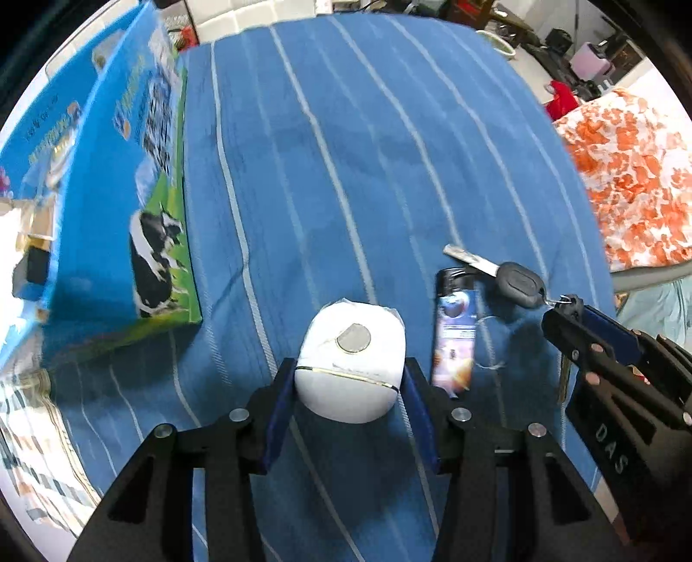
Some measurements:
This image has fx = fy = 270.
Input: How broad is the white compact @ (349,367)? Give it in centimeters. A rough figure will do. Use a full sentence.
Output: The physical width of the white compact @ (349,367) comes out to 4cm.
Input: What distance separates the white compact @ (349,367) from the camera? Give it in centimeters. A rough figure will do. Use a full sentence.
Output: The white compact @ (349,367) is at a depth of 10cm.
